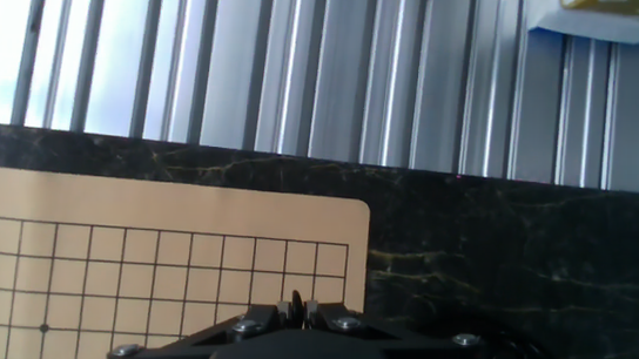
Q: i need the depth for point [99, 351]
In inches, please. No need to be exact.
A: 14 in, roughly.
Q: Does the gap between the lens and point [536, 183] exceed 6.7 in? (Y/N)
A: Y.
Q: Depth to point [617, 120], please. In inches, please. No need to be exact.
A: That's 17 in.
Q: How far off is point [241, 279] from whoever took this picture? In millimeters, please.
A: 383 mm or so.
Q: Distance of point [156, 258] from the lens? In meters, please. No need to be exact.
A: The camera is 0.37 m from point [156, 258].
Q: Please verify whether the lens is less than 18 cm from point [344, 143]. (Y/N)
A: N.
